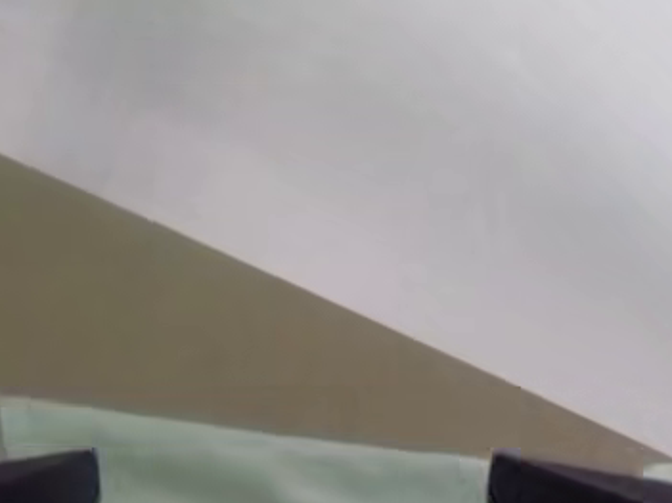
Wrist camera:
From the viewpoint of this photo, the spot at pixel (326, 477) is 31.8 centimetres away.
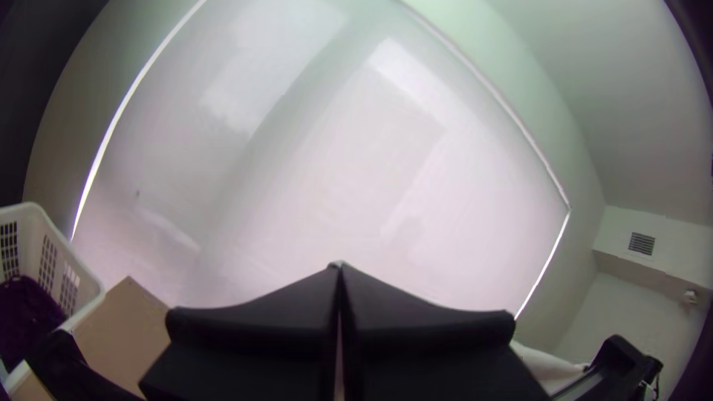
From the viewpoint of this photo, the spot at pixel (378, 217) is 76.6 centimetres away.
